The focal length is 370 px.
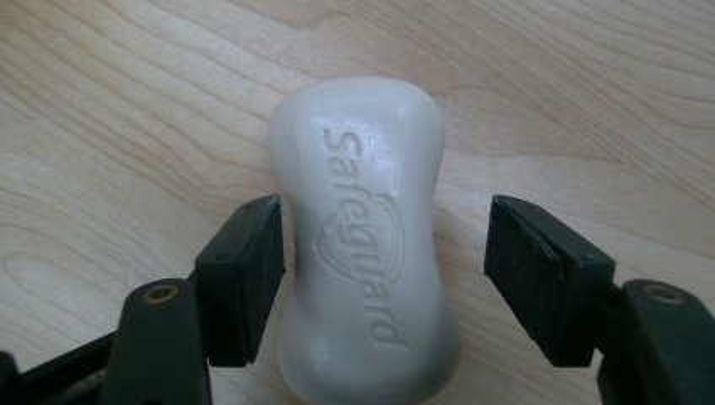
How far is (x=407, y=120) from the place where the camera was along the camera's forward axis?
96 millimetres

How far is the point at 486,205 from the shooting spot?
124 mm

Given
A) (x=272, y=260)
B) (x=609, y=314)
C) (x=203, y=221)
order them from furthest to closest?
(x=203, y=221) → (x=272, y=260) → (x=609, y=314)

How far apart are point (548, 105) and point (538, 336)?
8.4cm

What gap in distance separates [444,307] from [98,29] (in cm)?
14.7

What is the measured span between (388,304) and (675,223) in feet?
0.35

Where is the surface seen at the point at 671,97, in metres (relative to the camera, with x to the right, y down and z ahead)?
(0.110, -0.037, 0.127)

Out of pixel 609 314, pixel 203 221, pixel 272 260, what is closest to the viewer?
pixel 609 314

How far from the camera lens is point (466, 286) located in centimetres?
12.2

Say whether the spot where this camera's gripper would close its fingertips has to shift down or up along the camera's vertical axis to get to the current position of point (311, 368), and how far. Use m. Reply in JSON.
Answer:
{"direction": "down", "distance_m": 0.036}

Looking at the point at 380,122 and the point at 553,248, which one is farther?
the point at 380,122

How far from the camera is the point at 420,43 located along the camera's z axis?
0.419 feet

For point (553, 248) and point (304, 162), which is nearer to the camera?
point (553, 248)

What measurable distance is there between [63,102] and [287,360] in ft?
0.38

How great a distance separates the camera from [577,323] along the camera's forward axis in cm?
6.8

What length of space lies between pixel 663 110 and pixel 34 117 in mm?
217

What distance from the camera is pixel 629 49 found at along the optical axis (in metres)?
0.13

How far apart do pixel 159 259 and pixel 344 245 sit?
70 millimetres

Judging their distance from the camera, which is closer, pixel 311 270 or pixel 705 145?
pixel 311 270

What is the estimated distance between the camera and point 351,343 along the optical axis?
91mm

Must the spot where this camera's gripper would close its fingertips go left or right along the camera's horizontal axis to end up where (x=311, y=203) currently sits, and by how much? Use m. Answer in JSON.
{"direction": "left", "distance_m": 0.021}

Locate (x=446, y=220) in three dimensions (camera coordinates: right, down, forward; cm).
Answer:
(3.0, 0.6, 12.3)

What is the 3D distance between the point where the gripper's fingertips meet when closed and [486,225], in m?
0.04

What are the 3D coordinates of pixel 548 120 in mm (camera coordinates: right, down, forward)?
(66, -28, 126)

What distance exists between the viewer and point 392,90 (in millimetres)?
99

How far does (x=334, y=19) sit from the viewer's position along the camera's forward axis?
0.13 meters

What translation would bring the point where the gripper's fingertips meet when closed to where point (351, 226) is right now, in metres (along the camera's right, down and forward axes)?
(-0.010, 0.000, -0.020)
